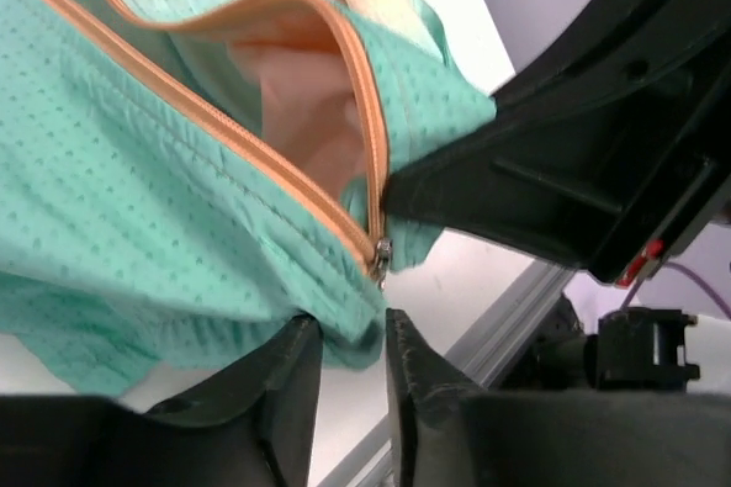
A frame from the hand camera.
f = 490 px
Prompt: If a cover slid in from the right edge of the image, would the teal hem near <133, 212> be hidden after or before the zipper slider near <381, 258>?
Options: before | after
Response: after

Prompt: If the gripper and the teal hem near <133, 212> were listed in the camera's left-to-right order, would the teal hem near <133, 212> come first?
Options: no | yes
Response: yes

